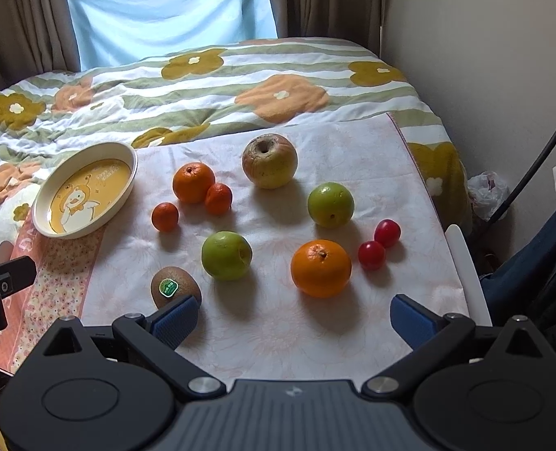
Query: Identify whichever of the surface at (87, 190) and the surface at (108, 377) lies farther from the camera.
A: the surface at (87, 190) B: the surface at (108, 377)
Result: A
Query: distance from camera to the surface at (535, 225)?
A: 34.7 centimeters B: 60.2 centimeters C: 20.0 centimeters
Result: B
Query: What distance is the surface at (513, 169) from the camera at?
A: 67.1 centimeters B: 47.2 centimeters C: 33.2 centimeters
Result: A
